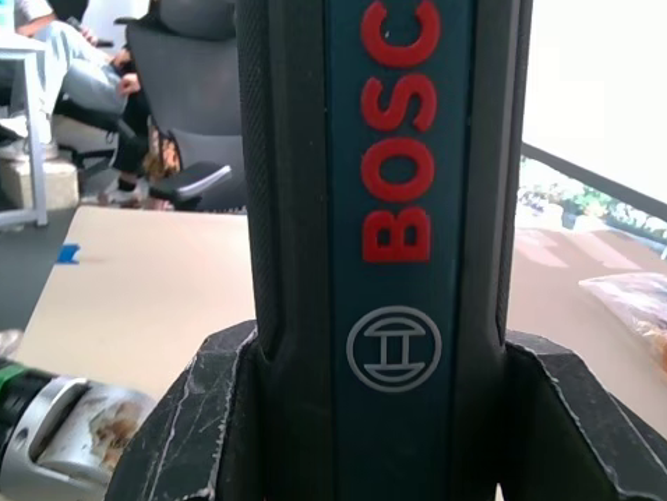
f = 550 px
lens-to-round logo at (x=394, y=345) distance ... 7 cm
